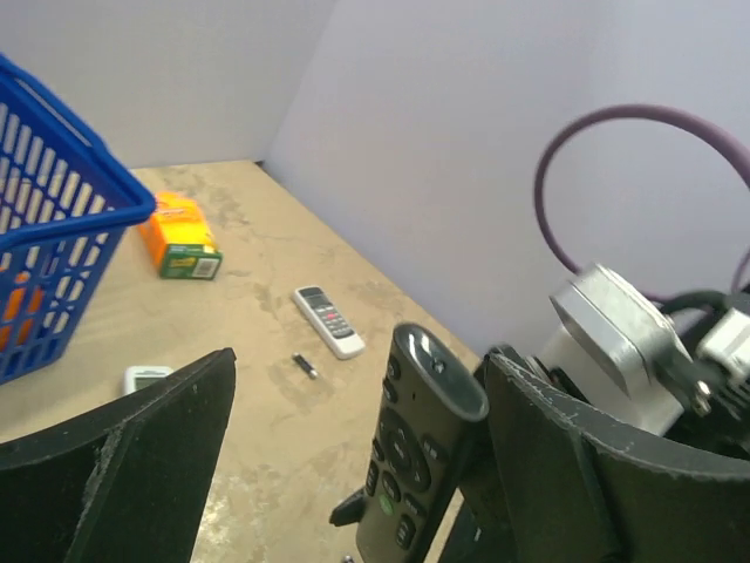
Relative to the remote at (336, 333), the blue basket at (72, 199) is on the left in the image.
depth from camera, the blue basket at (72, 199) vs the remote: closer
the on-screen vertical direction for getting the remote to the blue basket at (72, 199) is up
